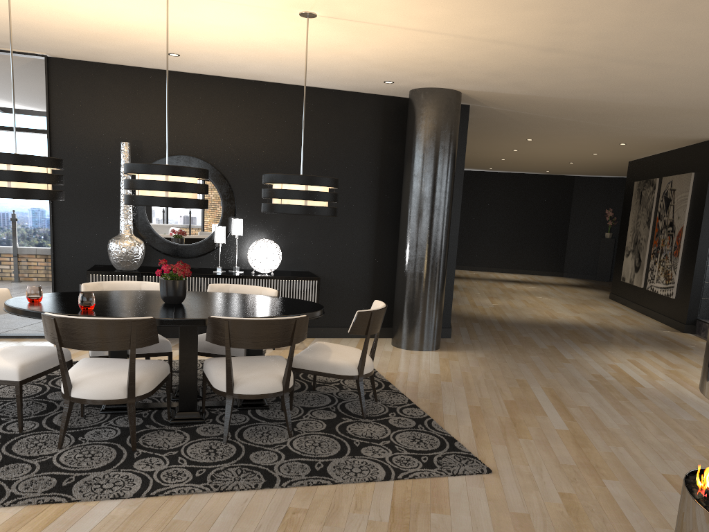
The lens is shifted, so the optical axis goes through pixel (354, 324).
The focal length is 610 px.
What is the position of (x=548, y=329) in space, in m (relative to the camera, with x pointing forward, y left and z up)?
(8.53, -2.70, -0.07)

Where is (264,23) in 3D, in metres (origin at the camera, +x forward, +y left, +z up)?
(4.36, 0.64, 2.14)

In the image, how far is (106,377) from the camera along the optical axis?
3590 millimetres

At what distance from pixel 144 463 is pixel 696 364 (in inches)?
241

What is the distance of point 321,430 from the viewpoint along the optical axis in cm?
407

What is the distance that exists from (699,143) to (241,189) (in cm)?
677

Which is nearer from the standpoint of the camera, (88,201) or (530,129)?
(88,201)

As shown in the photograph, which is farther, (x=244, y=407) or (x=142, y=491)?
(x=244, y=407)

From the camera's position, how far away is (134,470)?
330 centimetres

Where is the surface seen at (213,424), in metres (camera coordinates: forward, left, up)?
(4.06, 0.93, -0.67)

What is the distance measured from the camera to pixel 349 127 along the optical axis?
6.69 metres

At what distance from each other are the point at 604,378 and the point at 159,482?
4.45 metres

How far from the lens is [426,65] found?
5.29 m

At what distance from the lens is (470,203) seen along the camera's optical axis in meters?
16.9

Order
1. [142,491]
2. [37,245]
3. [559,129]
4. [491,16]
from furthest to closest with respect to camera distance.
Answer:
[559,129], [37,245], [491,16], [142,491]

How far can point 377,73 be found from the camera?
572 centimetres

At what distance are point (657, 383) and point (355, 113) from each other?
4.17 metres

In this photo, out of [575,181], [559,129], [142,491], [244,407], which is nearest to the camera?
[142,491]

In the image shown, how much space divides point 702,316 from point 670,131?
2696 millimetres

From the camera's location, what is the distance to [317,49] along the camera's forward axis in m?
4.98

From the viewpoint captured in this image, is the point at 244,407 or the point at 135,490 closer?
the point at 135,490

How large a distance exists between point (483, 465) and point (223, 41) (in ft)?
12.5

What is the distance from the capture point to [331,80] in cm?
612
